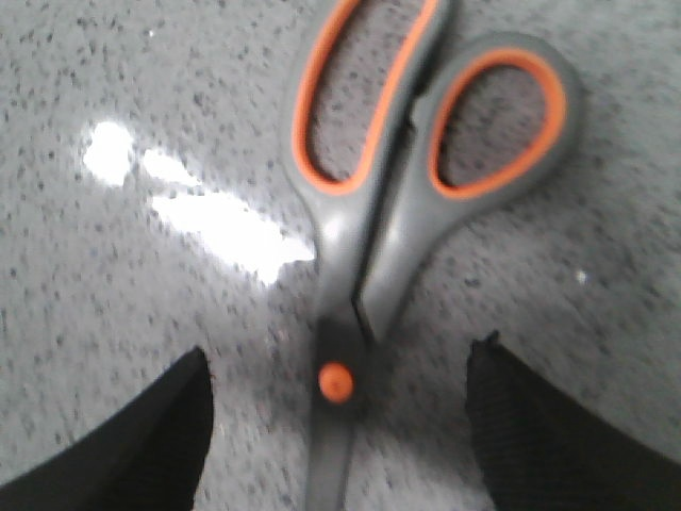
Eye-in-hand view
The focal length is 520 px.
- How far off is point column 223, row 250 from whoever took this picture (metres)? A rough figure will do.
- 0.16 metres
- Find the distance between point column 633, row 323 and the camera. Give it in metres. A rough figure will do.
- 0.16 metres
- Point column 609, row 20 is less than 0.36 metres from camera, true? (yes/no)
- yes
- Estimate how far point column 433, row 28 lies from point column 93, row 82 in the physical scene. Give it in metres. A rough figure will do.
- 0.10 metres
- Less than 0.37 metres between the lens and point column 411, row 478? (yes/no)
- yes
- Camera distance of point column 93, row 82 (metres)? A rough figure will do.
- 0.16 metres
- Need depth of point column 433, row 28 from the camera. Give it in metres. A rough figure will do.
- 0.15 metres
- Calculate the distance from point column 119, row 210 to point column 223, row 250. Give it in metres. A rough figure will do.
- 0.03 metres
